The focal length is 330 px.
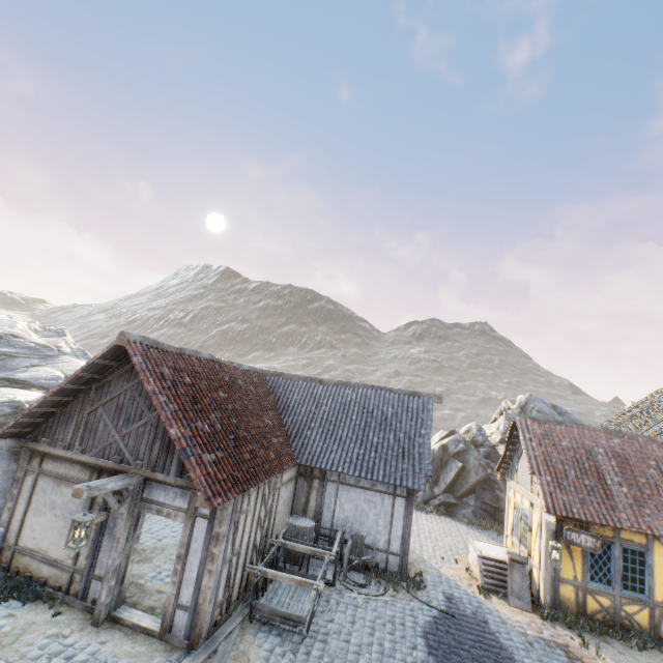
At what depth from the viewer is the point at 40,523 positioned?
7.93m

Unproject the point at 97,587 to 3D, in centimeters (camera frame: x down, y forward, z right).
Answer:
(566, 732, -516)

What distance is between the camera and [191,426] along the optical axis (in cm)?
736

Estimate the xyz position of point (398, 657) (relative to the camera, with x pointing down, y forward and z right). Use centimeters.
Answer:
(722, 735, 148)

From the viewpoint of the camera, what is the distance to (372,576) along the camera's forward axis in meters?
10.6

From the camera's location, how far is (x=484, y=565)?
1157cm

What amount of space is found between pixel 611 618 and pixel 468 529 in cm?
710

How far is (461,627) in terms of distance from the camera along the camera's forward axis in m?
8.76

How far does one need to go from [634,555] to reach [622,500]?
1.50 meters

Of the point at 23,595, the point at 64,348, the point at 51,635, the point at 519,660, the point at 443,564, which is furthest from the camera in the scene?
the point at 64,348

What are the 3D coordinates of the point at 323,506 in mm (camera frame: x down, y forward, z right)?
(6183, 11742, -275)

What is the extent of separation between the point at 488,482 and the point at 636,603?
9217mm

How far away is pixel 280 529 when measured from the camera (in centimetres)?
1085

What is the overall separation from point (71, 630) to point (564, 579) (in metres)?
12.9

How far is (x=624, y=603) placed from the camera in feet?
32.0

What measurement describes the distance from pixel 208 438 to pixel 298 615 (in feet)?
15.0

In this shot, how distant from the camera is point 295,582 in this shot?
25.6 feet

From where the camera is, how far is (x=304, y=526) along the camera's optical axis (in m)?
10.5

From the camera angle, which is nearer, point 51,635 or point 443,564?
point 51,635

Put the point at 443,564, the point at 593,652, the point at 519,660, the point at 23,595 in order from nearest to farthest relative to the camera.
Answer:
the point at 23,595 < the point at 519,660 < the point at 593,652 < the point at 443,564

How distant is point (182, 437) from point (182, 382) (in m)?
1.79

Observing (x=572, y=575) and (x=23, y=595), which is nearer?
(x=23, y=595)

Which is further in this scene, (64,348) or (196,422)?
(64,348)
